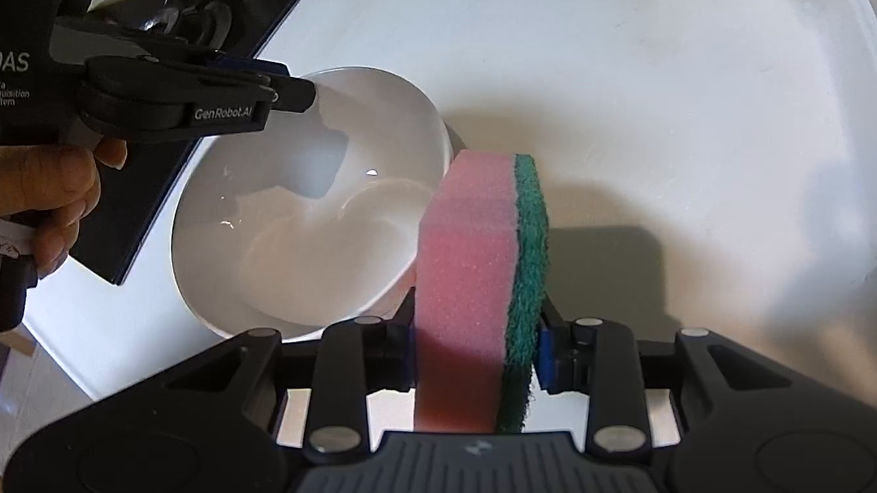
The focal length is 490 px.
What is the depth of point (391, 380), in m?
0.10
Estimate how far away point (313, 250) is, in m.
0.28
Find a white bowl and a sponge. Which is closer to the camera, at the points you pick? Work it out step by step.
White bowl: pixel (297, 219), depth ≈ 28.2 cm
Sponge: pixel (482, 261), depth ≈ 10.6 cm
Compare the depths: 10.6 < 28.2
Closer: sponge
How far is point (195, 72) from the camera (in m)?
0.16
